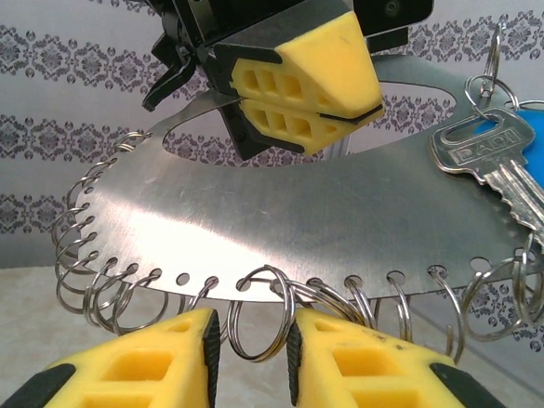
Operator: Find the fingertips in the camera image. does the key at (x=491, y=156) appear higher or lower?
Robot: higher
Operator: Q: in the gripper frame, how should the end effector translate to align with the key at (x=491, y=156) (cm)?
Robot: right 6.3 cm and up 3.8 cm
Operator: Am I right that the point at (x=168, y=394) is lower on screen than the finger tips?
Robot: yes
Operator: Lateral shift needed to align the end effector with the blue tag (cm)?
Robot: right 7.3 cm
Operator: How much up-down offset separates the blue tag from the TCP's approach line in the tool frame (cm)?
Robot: up 4.0 cm
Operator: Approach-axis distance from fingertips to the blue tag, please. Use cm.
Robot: 2.0 cm
